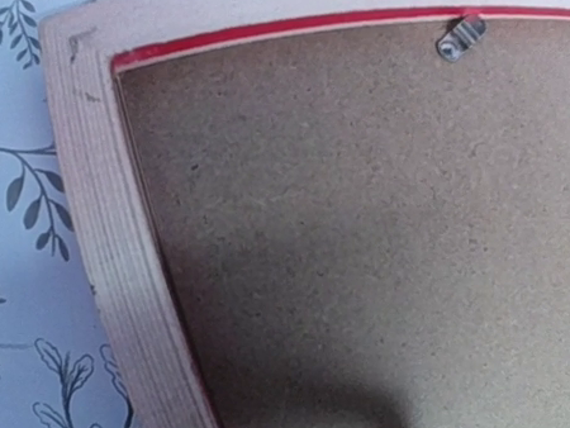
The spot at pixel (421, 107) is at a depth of 11.2 cm.
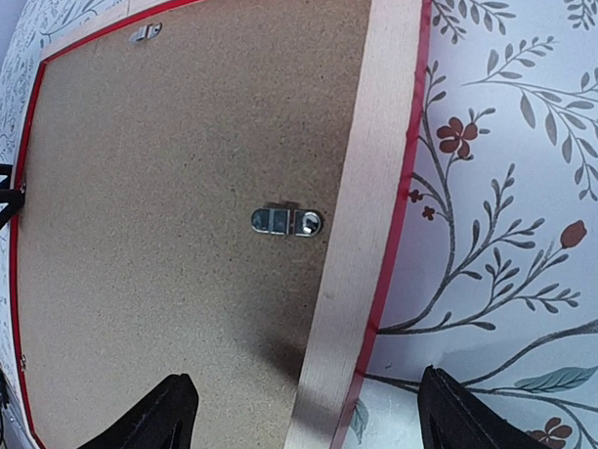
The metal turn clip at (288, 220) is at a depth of 10.9 cm.
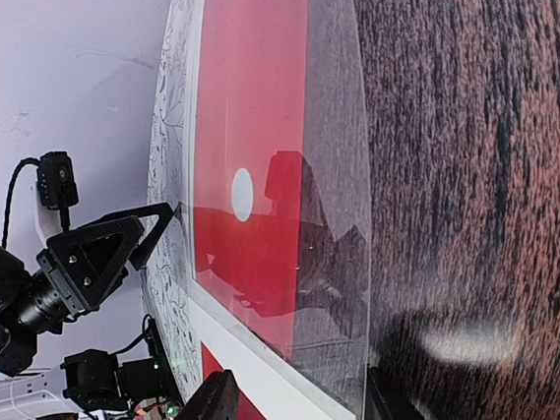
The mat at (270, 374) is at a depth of 15.2 cm.
